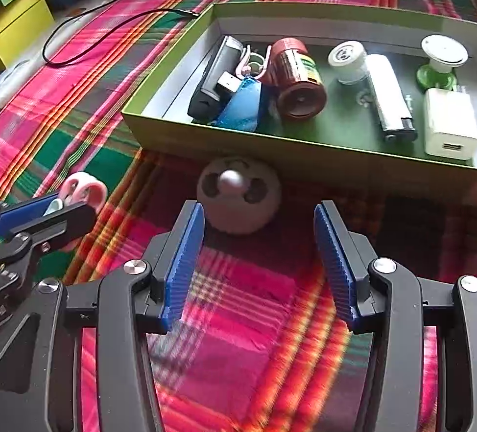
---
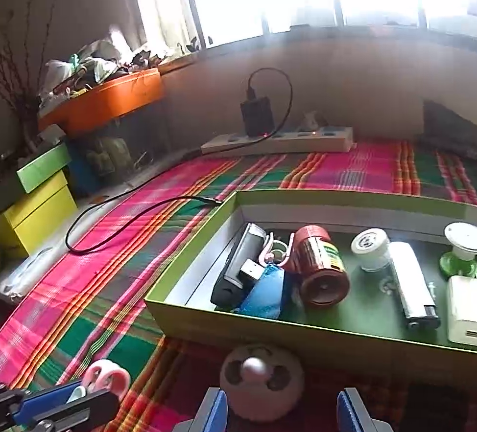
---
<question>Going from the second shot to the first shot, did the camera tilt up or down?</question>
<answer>down</answer>
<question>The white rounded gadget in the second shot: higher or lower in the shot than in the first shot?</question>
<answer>lower</answer>
